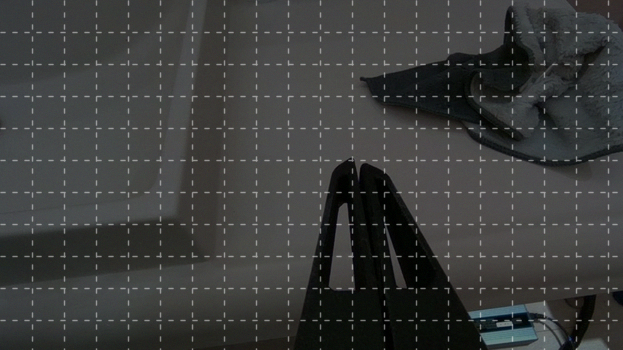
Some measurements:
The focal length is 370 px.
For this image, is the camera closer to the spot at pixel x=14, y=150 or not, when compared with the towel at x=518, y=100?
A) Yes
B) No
B
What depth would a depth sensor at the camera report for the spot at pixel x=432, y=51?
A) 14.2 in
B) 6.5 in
A
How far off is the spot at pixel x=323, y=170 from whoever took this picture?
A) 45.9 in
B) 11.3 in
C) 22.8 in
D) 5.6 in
B
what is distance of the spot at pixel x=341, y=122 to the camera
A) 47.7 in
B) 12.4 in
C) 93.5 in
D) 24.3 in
B
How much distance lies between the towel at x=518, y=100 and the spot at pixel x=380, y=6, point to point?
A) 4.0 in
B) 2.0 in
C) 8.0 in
C
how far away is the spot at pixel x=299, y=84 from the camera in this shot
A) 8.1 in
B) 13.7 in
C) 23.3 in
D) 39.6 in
B
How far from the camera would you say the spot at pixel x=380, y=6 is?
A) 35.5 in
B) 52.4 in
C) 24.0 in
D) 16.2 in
D
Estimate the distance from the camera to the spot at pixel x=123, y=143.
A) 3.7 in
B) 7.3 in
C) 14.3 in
C
